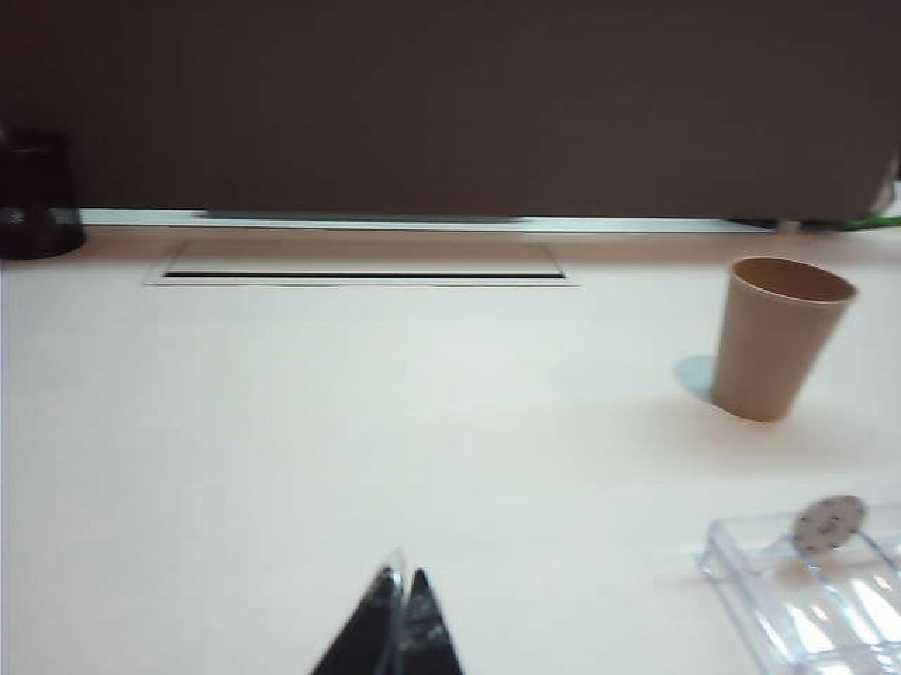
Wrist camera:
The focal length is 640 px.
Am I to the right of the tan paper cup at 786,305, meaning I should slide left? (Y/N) N
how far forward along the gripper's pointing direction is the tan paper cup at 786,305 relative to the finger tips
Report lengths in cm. I'd say 27.5 cm.
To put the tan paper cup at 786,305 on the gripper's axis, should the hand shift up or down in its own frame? Move down.
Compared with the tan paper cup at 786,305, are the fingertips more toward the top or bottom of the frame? The fingertips are closer to the bottom edge than the tan paper cup at 786,305.
